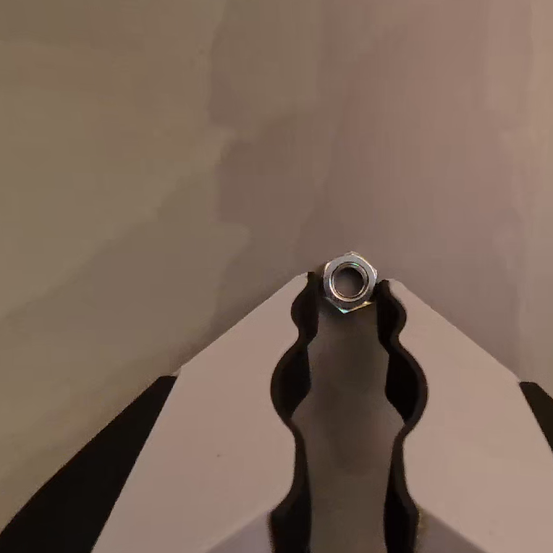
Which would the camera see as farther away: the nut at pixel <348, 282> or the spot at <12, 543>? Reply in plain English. In this photo, of the nut at pixel <348, 282> and the spot at <12, 543>, the more distant one is the nut at pixel <348, 282>.
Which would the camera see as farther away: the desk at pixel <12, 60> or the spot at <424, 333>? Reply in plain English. In this photo, of the desk at pixel <12, 60> and the spot at <424, 333>, the more distant one is the desk at pixel <12, 60>.
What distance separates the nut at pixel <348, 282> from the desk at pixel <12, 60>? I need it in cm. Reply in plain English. The distance from the nut at pixel <348, 282> to the desk at pixel <12, 60> is 12.1 centimeters.
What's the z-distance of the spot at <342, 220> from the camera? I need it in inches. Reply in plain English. From the viewpoint of this photo, the spot at <342, 220> is 6.1 inches away.
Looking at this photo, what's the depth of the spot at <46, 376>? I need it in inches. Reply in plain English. The z-distance from the camera to the spot at <46, 376> is 6.5 inches.
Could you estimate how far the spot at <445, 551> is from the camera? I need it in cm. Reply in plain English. The spot at <445, 551> appears at a camera distance of 6.1 centimeters.
